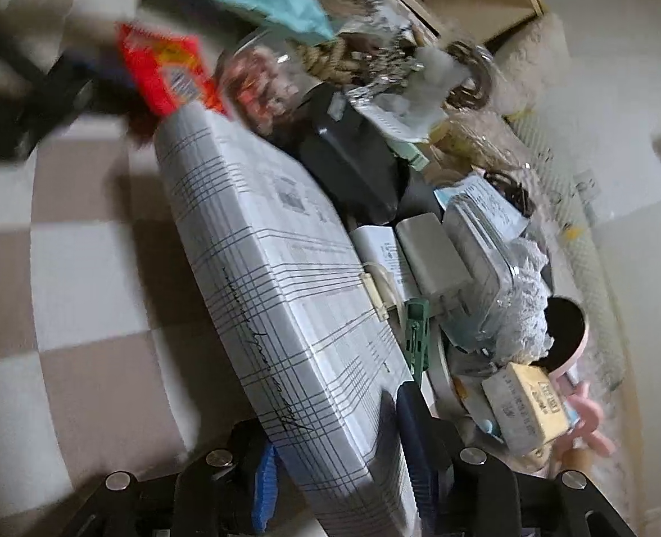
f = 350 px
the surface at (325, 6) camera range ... 181 mm.
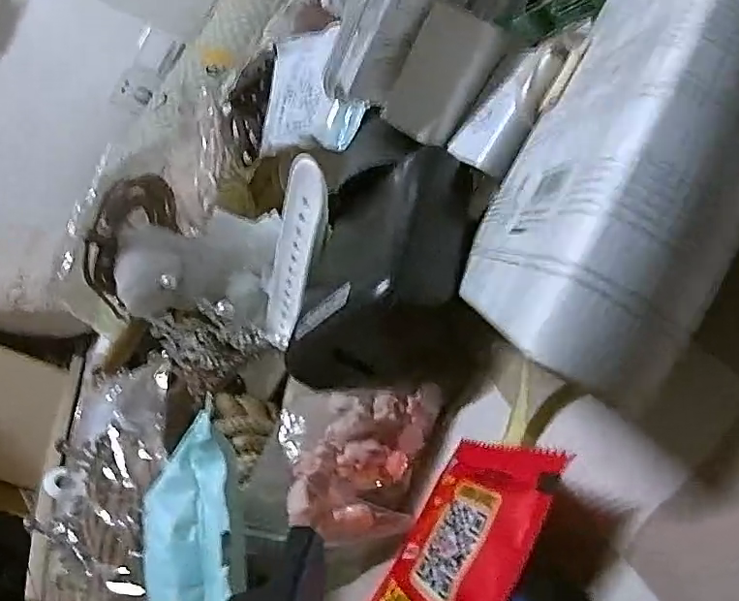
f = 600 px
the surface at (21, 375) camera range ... 837 mm.
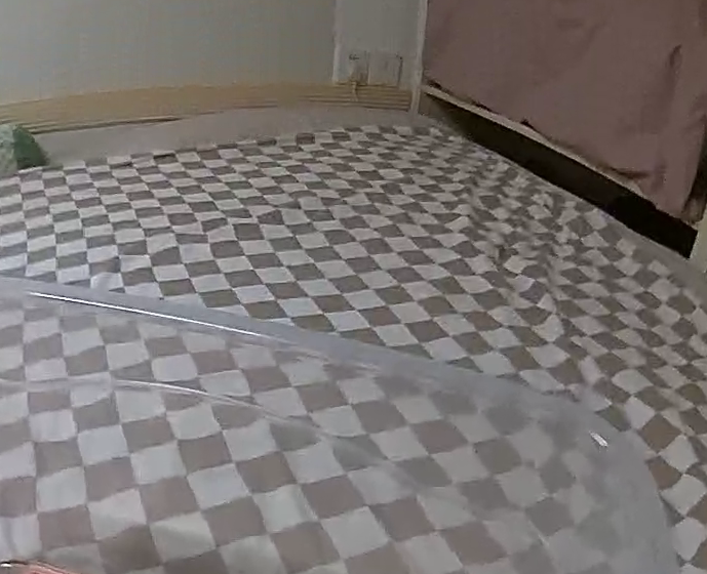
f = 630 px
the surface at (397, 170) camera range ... 1125 mm.
